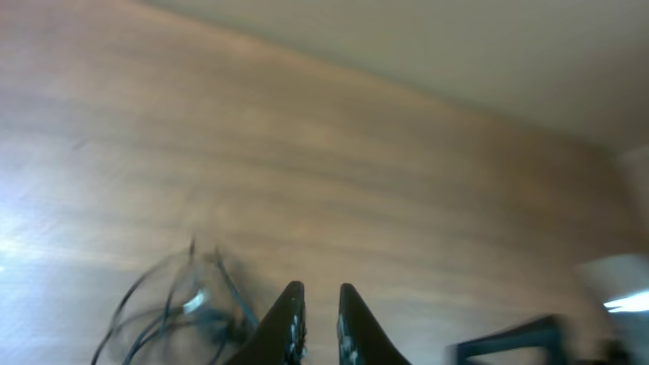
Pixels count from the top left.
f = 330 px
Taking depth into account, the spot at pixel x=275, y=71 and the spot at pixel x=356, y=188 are 0.225 m apart.
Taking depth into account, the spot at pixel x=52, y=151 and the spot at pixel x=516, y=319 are 0.640 m apart.
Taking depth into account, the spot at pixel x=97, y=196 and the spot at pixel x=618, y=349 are 0.459 m apart.
